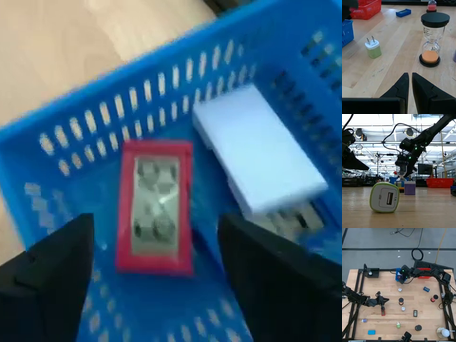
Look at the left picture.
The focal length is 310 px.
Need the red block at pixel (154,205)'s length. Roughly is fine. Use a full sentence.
The object referred to as the red block at pixel (154,205) is roughly 0.06 m long.
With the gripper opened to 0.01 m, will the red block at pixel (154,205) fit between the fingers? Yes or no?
no
